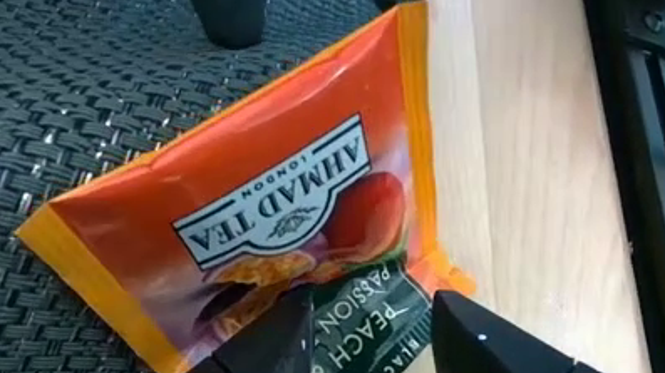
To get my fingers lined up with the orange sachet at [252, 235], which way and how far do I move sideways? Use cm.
About 1.9 cm to the left, I think.
